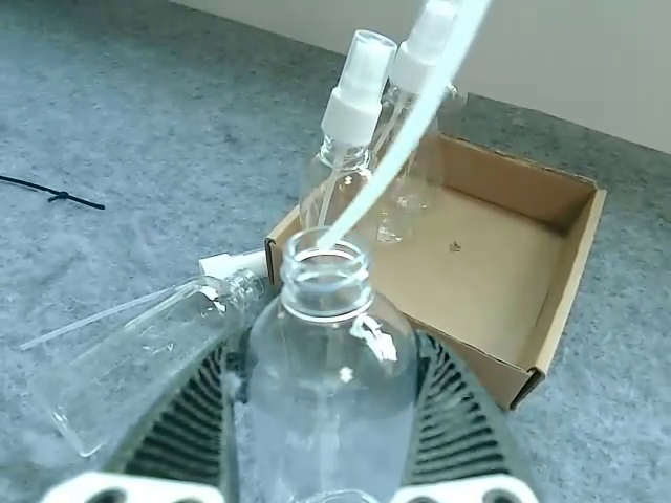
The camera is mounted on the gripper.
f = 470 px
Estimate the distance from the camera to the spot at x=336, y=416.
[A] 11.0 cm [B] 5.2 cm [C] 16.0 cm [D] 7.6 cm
A
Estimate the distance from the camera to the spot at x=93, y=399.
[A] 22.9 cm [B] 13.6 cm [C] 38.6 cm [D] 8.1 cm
A
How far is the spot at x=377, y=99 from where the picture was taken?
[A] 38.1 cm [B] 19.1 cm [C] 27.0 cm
B
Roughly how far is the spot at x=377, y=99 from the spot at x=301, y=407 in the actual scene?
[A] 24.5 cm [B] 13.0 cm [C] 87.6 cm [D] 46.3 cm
B
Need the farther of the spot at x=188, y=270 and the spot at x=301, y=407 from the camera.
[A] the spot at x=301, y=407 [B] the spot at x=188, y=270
B
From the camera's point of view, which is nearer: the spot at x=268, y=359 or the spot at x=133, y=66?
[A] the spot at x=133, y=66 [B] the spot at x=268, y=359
B
